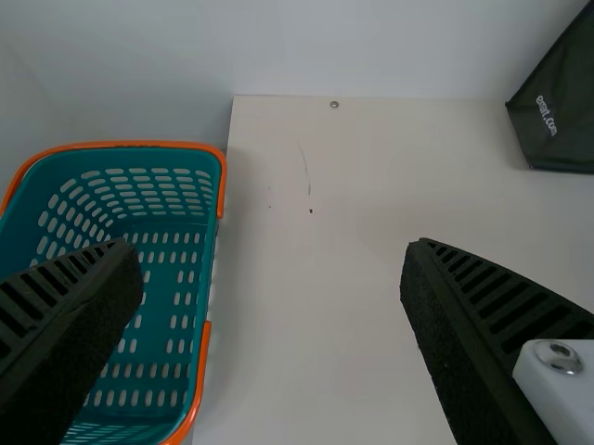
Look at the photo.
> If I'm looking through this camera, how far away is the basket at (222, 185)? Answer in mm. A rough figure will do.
448 mm
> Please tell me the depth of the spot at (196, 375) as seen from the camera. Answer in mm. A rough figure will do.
335 mm
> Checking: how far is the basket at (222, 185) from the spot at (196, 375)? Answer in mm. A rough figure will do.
218 mm
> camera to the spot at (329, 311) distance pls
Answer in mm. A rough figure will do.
439 mm
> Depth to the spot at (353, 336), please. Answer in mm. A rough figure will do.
424 mm
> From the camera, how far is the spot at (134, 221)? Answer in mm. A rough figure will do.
640 mm
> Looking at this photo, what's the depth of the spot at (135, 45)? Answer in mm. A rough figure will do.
535 mm
